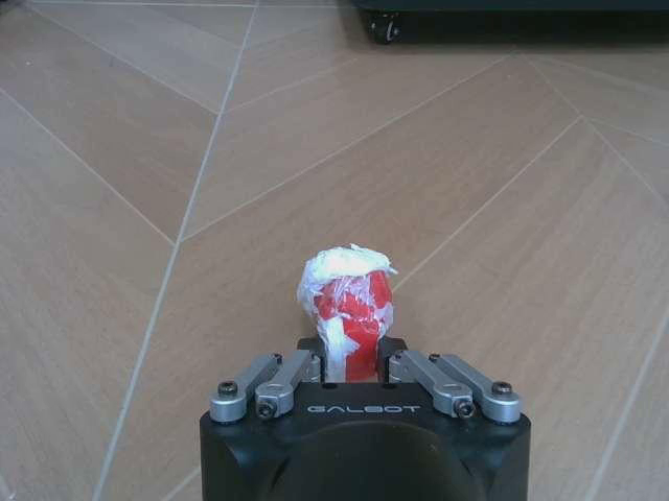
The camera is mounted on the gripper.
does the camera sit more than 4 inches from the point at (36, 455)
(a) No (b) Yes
(b) Yes
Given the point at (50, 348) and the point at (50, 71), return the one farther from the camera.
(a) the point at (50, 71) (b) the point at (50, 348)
(a) the point at (50, 71)
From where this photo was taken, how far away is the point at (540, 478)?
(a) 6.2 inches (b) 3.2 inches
(a) 6.2 inches
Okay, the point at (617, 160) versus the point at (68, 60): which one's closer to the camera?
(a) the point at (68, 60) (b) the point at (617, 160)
(b) the point at (617, 160)
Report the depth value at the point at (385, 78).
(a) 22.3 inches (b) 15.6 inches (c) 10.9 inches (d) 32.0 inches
(b) 15.6 inches
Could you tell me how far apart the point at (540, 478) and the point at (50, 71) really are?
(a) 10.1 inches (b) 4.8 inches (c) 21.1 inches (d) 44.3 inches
(c) 21.1 inches
